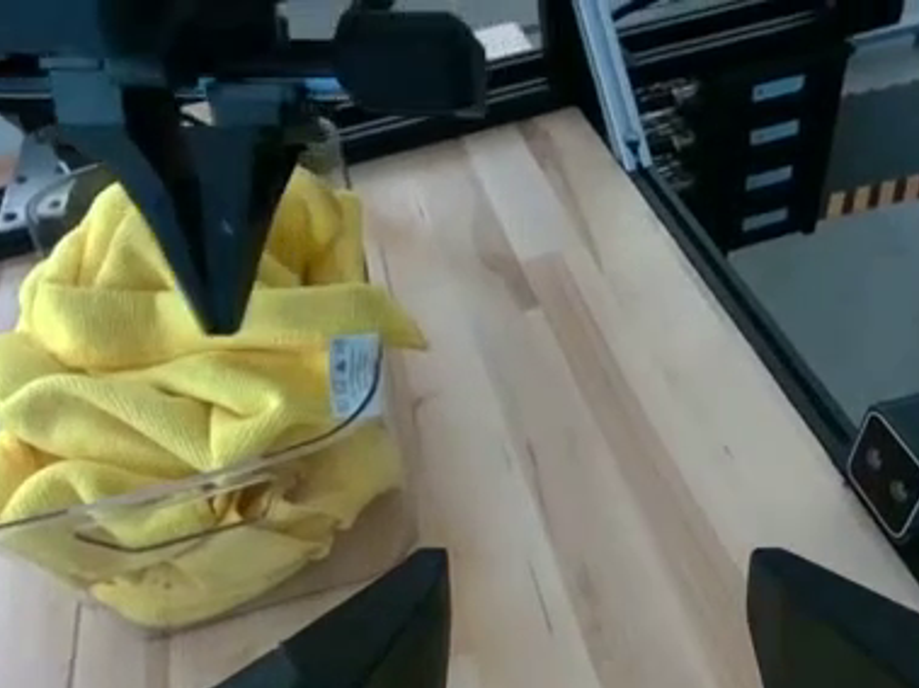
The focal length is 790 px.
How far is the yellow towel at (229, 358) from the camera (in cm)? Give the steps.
Actual span ≈ 18.8 cm
Edge pixels: (30, 558), (361, 227)
Apparent span = sqrt((361 - 30)^2 + (558 - 227)^2) = 468 px
Distance from the camera = focal length * actual span / apparent span = 790 * 18.8 / 468 = 31.7 cm
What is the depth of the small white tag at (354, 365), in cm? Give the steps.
Actual span ≈ 3.1 cm
Edge pixels: (353, 335), (357, 415)
Apparent span = sqrt((357 - 353)^2 + (415 - 335)^2) = 80 px
Distance from the camera = focal length * actual span / apparent span = 790 * 3.1 / 80 = 30.6 cm
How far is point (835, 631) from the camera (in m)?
0.080
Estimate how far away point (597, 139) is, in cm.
58.6
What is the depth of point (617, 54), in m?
0.547
